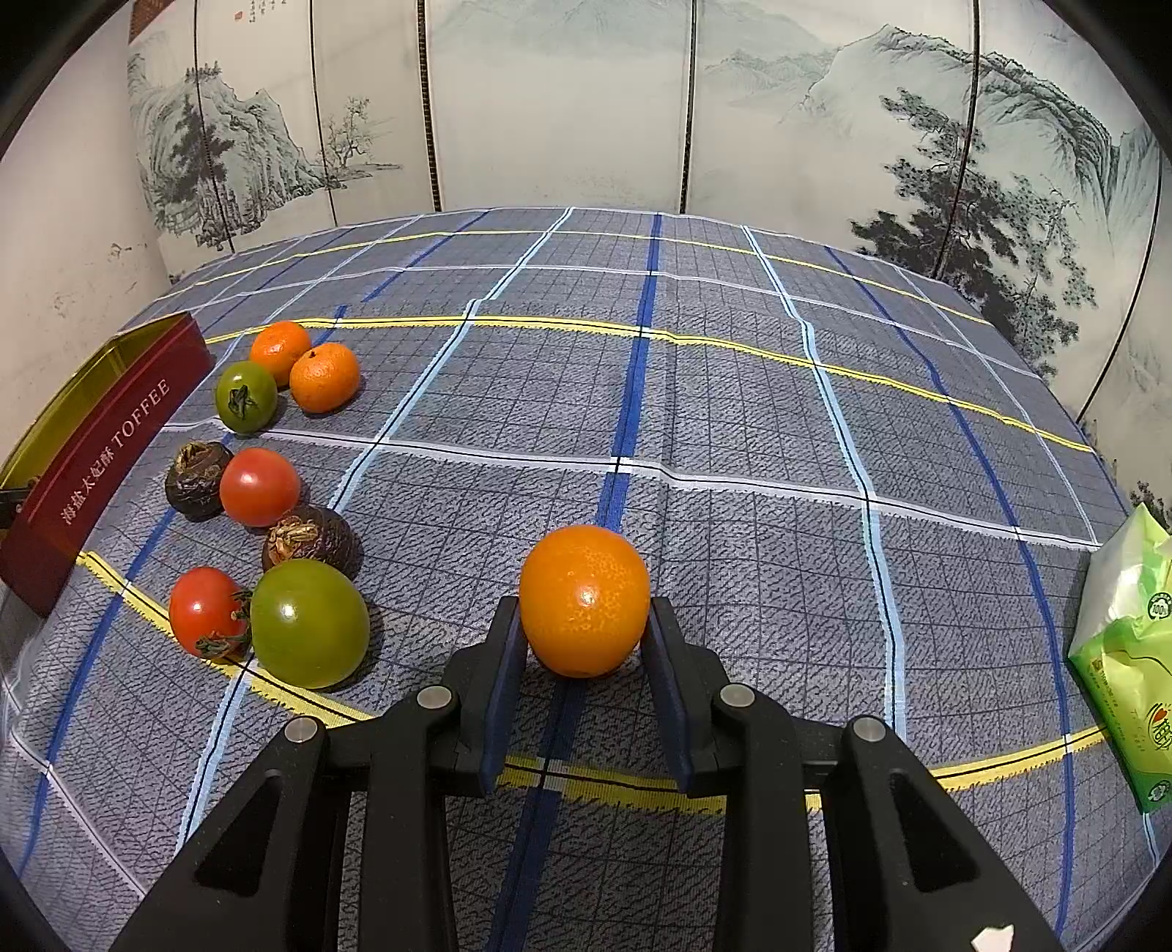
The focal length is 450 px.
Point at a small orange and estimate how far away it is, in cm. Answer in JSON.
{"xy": [584, 580], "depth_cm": 10.0}
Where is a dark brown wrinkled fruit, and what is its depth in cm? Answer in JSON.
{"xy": [201, 467], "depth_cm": 14.4}
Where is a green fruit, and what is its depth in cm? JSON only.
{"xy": [307, 613], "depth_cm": 9.6}
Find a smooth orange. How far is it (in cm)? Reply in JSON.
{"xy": [283, 342], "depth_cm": 20.1}
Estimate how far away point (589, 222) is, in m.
0.417
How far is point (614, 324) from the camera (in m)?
0.247
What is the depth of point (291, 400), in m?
0.208
